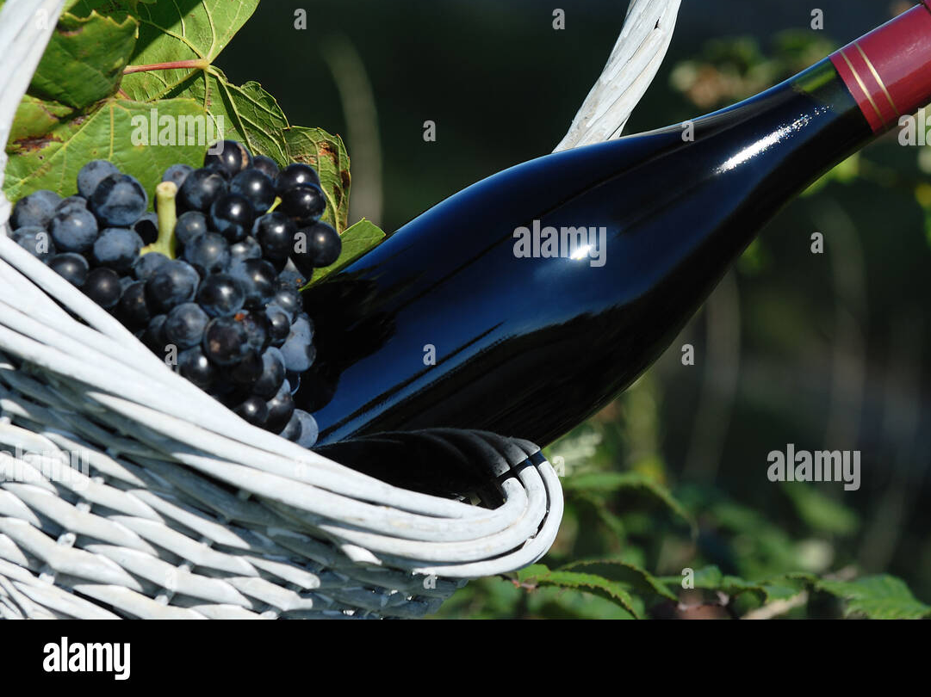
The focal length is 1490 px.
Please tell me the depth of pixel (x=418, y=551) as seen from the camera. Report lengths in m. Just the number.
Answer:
0.357
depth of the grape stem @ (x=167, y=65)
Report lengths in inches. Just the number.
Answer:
17.5
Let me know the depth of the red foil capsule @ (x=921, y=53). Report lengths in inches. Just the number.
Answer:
18.5
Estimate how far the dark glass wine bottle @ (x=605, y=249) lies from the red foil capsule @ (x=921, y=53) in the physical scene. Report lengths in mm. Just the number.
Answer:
119
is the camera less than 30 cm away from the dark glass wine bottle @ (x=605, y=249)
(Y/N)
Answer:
N
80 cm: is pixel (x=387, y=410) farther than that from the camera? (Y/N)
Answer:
N
